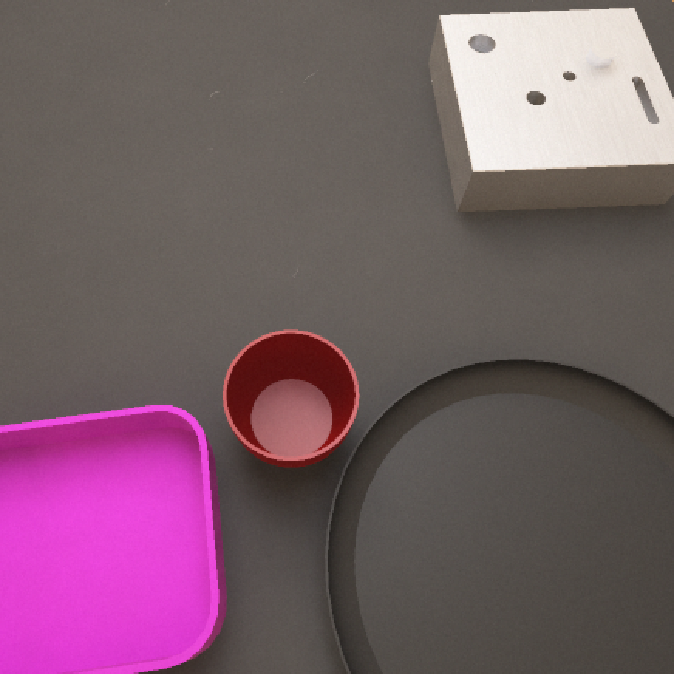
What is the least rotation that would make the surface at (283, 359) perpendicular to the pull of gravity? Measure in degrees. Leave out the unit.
76
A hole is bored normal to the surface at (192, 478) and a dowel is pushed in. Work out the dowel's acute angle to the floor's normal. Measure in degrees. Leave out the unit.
0
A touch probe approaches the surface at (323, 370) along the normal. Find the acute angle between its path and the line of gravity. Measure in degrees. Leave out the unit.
75
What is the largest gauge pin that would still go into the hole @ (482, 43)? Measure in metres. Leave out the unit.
0.017
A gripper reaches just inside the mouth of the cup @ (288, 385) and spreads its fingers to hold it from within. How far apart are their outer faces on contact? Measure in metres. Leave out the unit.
0.059
